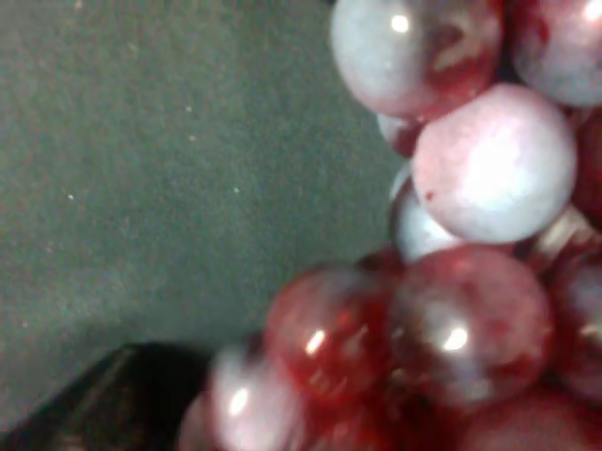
In this image, the depth of the spot at pixel 246,61 is roughly 0.118 metres.
The spot at pixel 143,157 lies at roughly 0.121 metres from the camera.
Measured from the camera, the spot at pixel 23,403 is 0.131 metres away.
The spot at pixel 196,190 lies at roughly 0.122 metres from the camera.
Measured from the camera, the spot at pixel 81,247 is 0.124 metres away.
The depth of the spot at pixel 134,249 is 0.124 metres.
